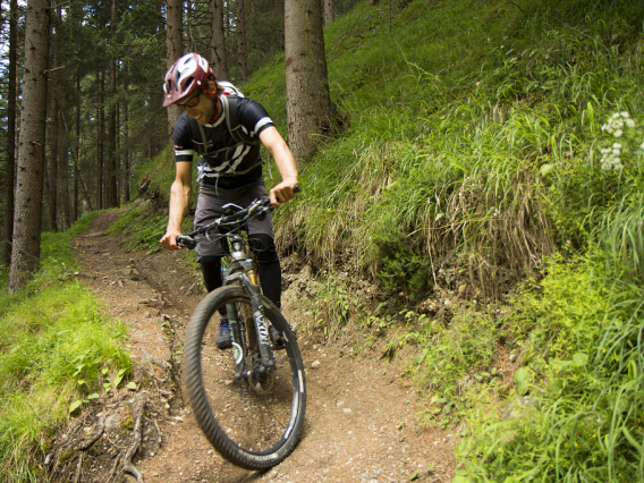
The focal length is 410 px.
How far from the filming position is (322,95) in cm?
588

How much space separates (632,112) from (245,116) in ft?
9.15

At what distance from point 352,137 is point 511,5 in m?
3.19

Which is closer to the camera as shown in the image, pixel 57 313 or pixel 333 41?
pixel 57 313

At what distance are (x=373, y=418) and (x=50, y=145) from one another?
2231cm

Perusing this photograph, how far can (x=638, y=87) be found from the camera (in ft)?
10.5

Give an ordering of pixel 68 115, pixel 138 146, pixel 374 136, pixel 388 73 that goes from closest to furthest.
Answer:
pixel 374 136 < pixel 388 73 < pixel 138 146 < pixel 68 115

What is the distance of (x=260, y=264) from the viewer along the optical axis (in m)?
3.45

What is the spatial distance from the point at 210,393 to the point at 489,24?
630cm

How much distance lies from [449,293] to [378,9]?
12.8 m

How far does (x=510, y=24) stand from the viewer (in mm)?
5295

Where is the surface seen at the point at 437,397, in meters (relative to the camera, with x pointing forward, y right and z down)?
(2.89, 0.81, 1.09)

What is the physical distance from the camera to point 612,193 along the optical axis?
2.44 metres

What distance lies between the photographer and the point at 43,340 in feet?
13.9

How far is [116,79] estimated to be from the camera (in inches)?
974

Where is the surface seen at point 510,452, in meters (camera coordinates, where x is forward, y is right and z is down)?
(2.05, 0.94, 1.05)

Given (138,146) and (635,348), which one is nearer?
(635,348)

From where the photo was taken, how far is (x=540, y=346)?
8.25ft

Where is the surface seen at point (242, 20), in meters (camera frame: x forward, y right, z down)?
(17.08, -3.33, -9.18)

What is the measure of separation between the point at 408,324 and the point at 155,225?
352 inches

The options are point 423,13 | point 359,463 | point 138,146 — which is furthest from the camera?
point 138,146

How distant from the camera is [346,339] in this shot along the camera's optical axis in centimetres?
413

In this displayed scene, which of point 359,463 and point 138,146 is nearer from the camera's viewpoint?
point 359,463
